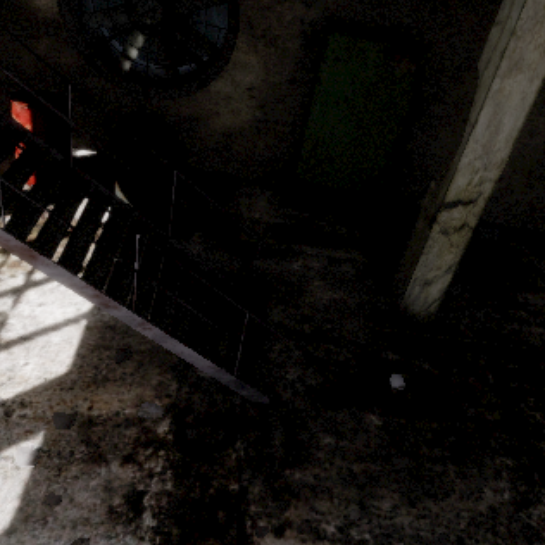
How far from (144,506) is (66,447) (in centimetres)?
78

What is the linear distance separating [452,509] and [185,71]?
6.88 m

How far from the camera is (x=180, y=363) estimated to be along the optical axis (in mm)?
5244

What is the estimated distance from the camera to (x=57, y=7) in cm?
731

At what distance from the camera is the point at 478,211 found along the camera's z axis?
18.3ft

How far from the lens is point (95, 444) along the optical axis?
4394 mm

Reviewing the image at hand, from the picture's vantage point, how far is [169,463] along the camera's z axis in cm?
436

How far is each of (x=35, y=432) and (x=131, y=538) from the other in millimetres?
1185

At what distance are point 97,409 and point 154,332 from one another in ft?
2.75

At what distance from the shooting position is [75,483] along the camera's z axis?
4100mm

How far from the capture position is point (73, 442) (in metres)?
4.38

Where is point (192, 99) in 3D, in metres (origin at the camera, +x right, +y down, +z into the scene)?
(-1.07, -2.40, 7.95)

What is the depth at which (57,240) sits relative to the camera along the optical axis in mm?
4318

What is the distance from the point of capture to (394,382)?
18.0ft

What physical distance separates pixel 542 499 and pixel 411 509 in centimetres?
131

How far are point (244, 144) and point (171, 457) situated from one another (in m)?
5.18

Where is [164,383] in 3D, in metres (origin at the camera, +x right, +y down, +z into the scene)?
(-0.93, 1.00, 5.01)

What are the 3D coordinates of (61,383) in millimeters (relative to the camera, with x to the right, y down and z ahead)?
(-1749, 950, 4819)
